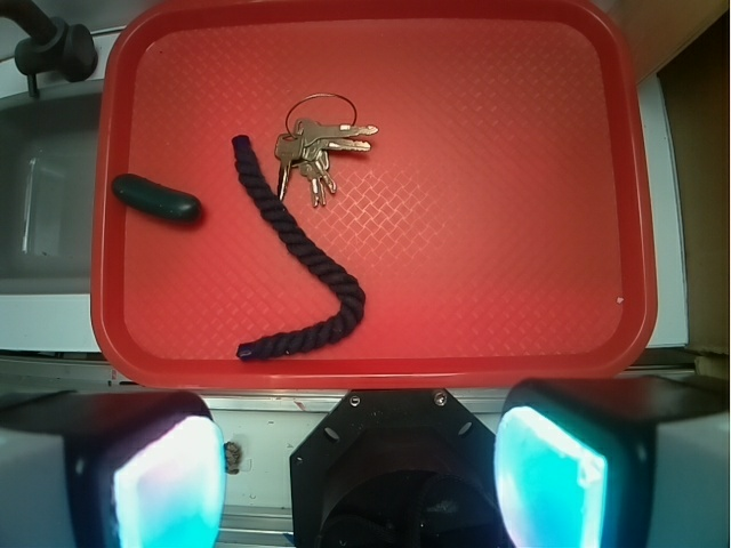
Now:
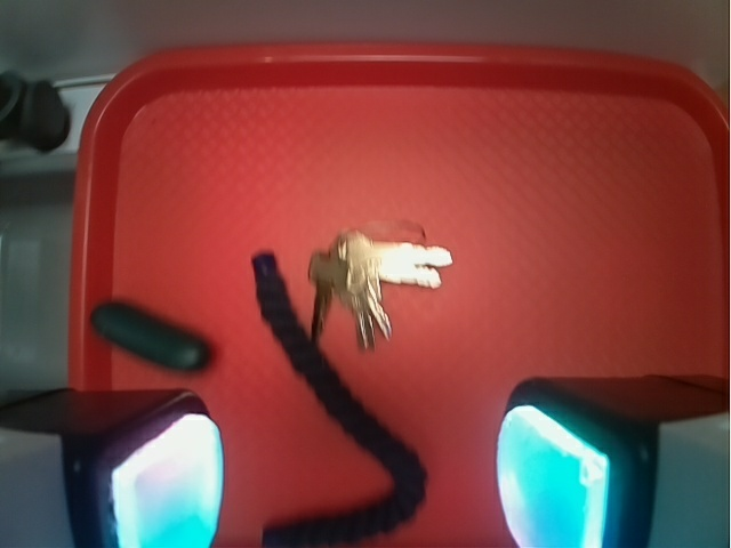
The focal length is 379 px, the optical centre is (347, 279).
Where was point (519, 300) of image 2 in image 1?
[432, 166]
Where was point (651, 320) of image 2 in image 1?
[540, 181]
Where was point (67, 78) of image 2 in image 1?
[97, 29]
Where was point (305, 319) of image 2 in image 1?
[272, 181]
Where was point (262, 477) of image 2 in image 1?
[238, 303]
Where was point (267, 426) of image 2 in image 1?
[243, 262]
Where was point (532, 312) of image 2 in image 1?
[443, 174]
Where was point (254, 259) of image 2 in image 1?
[233, 140]
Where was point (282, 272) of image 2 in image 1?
[255, 150]
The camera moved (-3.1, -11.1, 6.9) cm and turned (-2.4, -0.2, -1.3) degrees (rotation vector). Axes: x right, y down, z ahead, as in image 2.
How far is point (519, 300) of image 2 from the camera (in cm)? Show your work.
In image 1: (432, 166)
Lens distortion: small
Without the rotation = (432, 166) rotated by (2.4, 0.2, 1.3) degrees = (437, 150)
Shift in y = 150 - 300 = -150 px
Pixels from centre = 150 - 279 = -129 px
Depth = (focal length · move down - pixels from centre · move ahead) / shift = (379 · (-11.1) - (-129) · 6.9) / (-150) = (-4206.9 - (-890.1)) / (-150) = -3316.8 / (-150) = 22.1 cm
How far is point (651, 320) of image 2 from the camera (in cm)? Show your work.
In image 1: (540, 181)
Lens distortion: too large to triangulate
Estimated depth ≈ 21.7 cm
